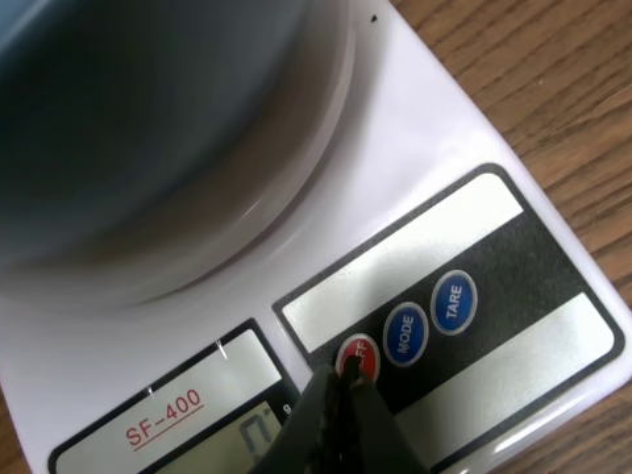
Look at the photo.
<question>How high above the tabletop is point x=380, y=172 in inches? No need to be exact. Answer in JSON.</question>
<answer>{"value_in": 1}</answer>
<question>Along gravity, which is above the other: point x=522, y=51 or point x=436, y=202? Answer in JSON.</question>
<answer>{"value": "point x=436, y=202"}</answer>
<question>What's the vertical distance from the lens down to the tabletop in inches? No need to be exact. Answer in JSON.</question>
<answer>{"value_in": 5}</answer>
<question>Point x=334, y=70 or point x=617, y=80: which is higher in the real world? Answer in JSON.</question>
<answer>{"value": "point x=334, y=70"}</answer>
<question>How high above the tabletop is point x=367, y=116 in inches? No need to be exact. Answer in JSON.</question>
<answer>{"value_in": 1}</answer>
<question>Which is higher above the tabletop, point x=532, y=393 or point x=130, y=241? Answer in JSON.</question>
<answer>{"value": "point x=130, y=241"}</answer>
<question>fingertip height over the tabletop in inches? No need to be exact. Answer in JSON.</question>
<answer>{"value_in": 1}</answer>
